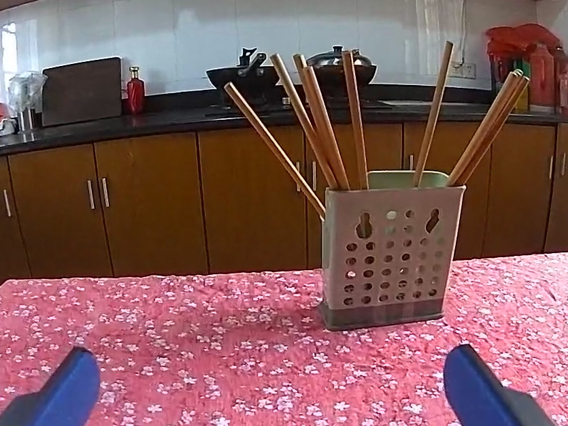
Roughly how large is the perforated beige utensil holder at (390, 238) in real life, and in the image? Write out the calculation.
Actual size ≈ 15.7 cm
Opposite edges: (389, 324), (395, 171)
Size in pixels = √((395 - 389)² + (324 - 171)²) = 153 px
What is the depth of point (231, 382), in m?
0.34
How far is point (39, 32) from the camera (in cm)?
171.8
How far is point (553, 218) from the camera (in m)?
1.69
